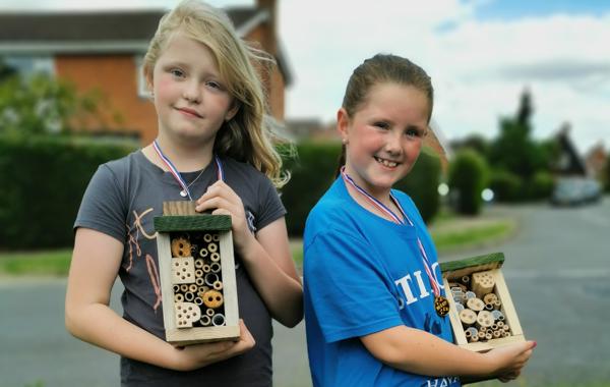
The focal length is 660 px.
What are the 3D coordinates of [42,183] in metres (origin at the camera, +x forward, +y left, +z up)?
(14.43, 5.71, 0.21)

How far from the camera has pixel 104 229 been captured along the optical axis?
173 cm

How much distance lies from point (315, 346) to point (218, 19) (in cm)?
97

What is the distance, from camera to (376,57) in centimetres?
192

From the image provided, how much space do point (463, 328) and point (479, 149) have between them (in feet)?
220

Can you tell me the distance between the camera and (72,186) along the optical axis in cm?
1456

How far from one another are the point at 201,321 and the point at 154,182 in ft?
1.51

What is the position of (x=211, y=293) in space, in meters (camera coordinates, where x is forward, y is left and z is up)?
(1.60, 0.22, -0.24)

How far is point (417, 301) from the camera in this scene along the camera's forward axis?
179 cm

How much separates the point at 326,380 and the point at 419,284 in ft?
1.20

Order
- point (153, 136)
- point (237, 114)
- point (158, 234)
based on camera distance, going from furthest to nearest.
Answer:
point (153, 136)
point (237, 114)
point (158, 234)

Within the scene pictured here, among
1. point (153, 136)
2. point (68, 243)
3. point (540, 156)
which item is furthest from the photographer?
point (540, 156)

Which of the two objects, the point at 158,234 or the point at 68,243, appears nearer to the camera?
the point at 158,234

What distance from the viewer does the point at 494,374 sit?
6.02 ft

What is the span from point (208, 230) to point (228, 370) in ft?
1.36

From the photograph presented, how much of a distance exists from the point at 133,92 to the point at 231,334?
75.8 ft

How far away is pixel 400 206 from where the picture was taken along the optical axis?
201 centimetres

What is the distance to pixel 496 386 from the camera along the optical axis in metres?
4.70

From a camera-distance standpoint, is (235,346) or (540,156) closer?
(235,346)

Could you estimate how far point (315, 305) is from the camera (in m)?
1.77

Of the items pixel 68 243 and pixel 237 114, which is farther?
pixel 68 243

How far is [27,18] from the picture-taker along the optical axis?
26.8 metres

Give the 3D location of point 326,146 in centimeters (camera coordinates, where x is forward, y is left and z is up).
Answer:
(1681, -55, 120)
